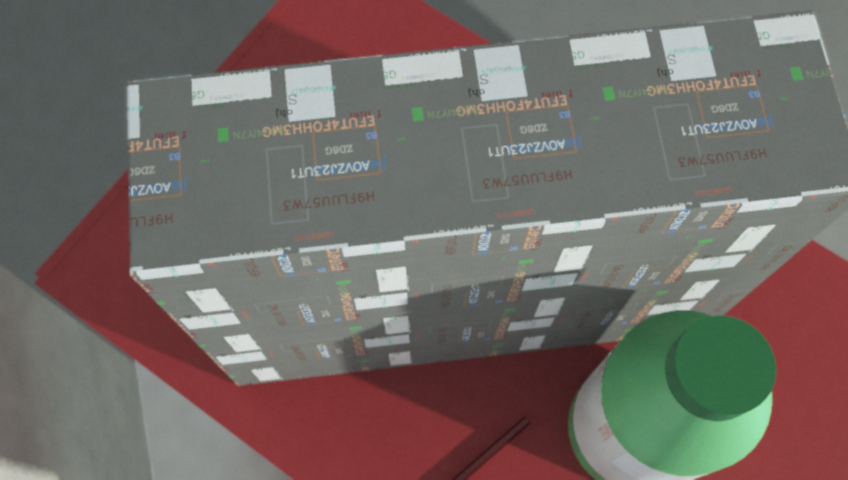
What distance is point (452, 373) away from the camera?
0.410 metres

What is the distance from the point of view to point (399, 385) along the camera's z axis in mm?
408

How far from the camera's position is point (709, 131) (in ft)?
0.885

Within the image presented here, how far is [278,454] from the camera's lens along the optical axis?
398 mm

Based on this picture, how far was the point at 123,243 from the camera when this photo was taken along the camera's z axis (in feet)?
1.408

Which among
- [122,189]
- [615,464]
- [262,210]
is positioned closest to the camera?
[262,210]

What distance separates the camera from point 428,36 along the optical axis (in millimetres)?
466

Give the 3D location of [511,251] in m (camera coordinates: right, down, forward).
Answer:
(0.026, 0.003, 0.276)

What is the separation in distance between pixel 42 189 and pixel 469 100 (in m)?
1.544

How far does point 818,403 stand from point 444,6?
4.846ft

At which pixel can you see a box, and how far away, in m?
[480, 192], 0.263 m

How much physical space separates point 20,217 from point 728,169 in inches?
62.33

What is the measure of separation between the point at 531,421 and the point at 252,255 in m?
0.188

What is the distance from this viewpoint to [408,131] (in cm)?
27.0

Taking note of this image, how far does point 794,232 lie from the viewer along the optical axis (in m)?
0.292

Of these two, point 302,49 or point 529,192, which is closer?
point 529,192

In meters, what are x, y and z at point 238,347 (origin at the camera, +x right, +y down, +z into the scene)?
(-0.068, 0.040, 0.344)

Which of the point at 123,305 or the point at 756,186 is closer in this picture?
the point at 756,186
